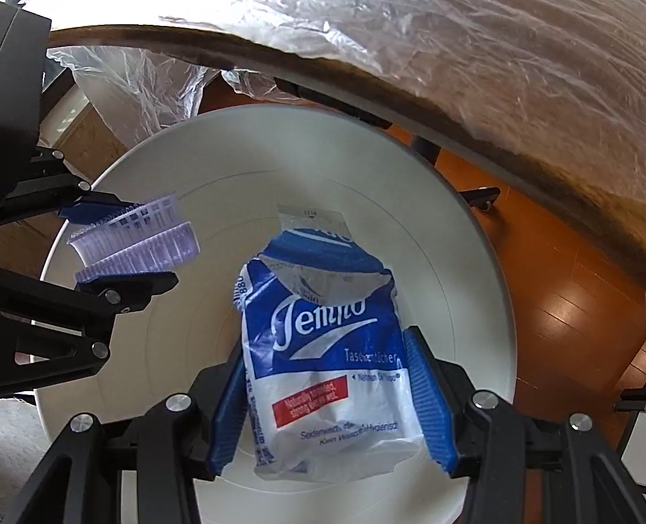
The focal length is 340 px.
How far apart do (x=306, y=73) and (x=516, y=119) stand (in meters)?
0.051

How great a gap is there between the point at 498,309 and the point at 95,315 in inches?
6.64

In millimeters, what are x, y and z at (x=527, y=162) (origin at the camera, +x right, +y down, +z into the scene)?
(42, -21, 59)

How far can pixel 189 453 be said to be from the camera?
0.063m

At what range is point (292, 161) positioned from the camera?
0.193m

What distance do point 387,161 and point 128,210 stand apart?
136 millimetres

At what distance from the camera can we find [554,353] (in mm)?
764

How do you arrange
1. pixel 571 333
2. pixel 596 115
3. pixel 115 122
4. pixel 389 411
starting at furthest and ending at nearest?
pixel 571 333
pixel 115 122
pixel 389 411
pixel 596 115

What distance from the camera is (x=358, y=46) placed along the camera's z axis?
0.070 meters

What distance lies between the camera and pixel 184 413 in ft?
0.233

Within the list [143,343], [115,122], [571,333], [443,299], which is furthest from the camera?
[571,333]

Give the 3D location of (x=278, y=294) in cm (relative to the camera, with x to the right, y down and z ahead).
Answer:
(-1.4, 1.0, 10.6)

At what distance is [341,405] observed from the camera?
0.094m

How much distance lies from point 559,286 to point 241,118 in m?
0.985

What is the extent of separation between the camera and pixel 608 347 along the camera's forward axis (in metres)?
0.743

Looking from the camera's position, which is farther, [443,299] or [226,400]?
[443,299]

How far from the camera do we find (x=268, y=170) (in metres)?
0.202

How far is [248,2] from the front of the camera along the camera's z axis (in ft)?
0.268

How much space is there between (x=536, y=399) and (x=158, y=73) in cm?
109.7

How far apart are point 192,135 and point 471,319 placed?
0.619ft

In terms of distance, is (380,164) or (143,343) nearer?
(380,164)

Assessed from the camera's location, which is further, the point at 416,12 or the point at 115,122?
the point at 115,122

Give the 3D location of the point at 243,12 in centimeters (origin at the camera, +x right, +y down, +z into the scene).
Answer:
(-2.4, -7.4, 8.0)
